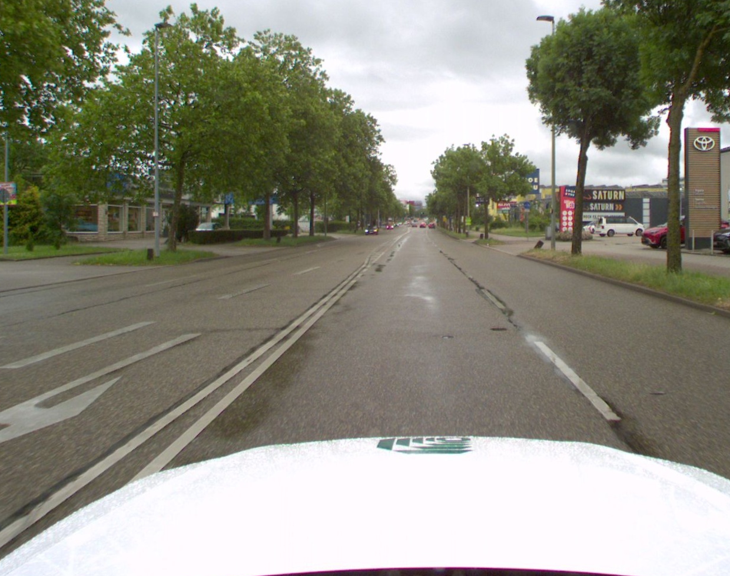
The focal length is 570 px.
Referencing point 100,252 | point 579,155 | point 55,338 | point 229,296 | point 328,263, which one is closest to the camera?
point 55,338

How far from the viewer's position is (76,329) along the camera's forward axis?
9.59 m

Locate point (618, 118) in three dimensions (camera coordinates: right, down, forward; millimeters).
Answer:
(8758, -5723, 18415)

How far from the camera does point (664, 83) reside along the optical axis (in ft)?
42.0

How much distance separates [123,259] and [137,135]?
27.9 feet

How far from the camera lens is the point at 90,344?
816cm

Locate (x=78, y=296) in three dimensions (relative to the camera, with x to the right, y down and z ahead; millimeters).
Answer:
(-6784, 126, 14509)

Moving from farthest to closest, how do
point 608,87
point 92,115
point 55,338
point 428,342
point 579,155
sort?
point 92,115, point 579,155, point 608,87, point 55,338, point 428,342

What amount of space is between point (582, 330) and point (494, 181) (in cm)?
3520

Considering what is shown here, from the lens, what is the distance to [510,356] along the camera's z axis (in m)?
6.51

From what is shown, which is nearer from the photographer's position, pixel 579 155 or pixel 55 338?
pixel 55 338

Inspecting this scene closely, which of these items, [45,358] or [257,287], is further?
[257,287]

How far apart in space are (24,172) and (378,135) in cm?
3116

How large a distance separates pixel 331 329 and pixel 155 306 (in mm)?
5133

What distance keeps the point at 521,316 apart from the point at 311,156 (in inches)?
1379

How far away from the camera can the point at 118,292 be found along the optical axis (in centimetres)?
1494

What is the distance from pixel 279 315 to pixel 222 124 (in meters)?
18.6

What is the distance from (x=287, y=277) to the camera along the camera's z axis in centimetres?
1748

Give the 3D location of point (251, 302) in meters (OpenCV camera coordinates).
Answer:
(-2.25, 0.24, 12.02)

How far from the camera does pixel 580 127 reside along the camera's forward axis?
1926cm

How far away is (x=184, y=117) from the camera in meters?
26.3

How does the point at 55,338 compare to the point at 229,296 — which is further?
the point at 229,296

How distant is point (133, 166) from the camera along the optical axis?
3116 centimetres
